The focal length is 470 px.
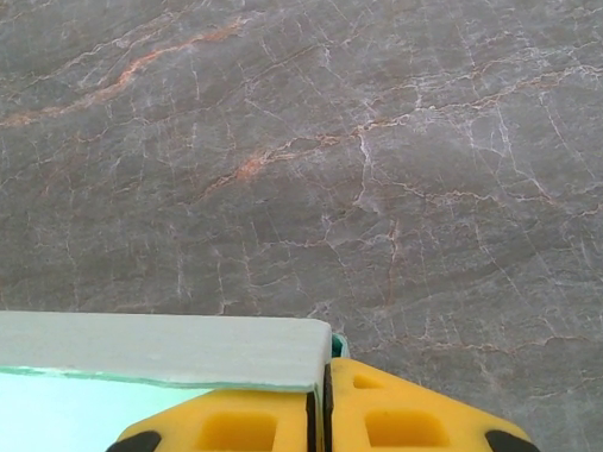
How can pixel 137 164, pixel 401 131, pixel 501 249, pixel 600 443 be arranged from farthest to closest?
1. pixel 137 164
2. pixel 401 131
3. pixel 501 249
4. pixel 600 443

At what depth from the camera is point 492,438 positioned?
0.201 feet

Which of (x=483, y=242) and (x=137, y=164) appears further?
(x=137, y=164)

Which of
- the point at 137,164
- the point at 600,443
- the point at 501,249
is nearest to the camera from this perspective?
the point at 600,443

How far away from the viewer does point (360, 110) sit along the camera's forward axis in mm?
246

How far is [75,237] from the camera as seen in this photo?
10.18 inches

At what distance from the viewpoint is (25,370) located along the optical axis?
90 mm

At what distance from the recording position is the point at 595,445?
0.570ft

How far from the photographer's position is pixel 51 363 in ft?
0.299

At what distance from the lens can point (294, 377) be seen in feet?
0.259

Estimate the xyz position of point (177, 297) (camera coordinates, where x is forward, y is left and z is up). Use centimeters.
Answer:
(23.3, 6.1, -3.5)

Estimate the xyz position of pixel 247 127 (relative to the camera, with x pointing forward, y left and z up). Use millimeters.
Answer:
(258, 30, 55)

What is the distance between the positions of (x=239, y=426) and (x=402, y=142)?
7.40 inches

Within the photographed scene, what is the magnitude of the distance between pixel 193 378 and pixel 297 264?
138mm

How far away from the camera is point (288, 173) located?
243 millimetres

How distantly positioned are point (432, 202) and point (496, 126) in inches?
2.05

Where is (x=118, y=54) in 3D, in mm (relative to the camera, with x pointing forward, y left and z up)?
(301, 119, 112)

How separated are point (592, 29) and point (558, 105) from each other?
0.052 meters

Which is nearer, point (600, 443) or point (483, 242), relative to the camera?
point (600, 443)

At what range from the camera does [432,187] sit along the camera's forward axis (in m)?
0.223

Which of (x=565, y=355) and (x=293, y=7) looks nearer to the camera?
(x=565, y=355)

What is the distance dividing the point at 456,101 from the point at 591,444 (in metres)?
0.162
